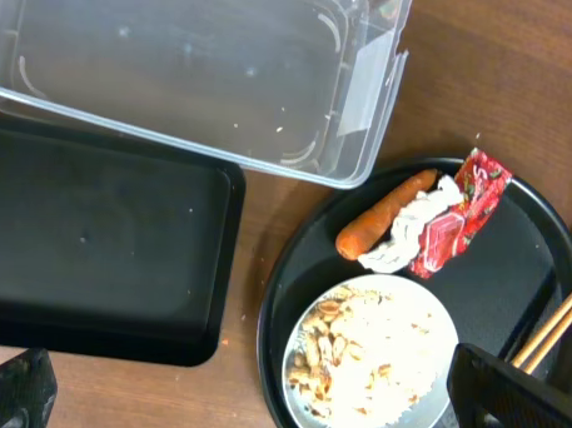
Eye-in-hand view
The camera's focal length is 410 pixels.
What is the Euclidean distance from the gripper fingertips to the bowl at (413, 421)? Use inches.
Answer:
approx. 16.1 inches
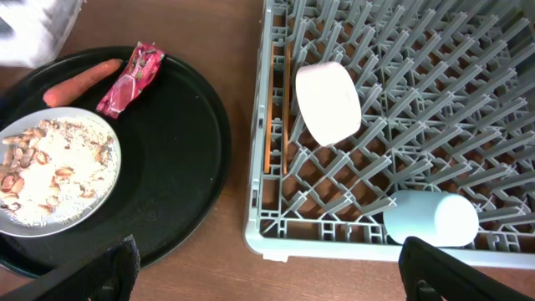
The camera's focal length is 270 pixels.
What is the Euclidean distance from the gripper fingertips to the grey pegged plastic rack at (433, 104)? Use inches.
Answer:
approx. 17.2 inches
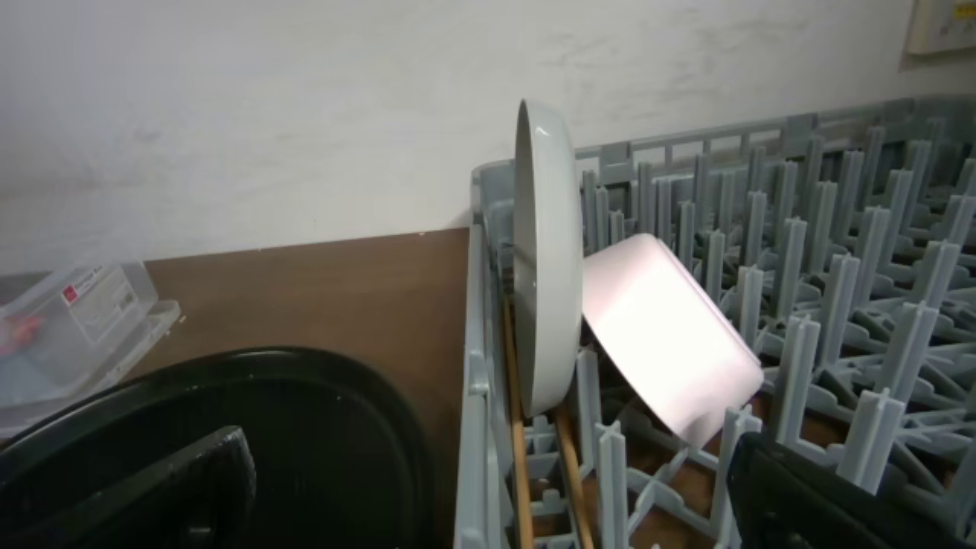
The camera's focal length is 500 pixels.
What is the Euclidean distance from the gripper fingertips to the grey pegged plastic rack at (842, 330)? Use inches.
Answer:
approx. 11.7 inches
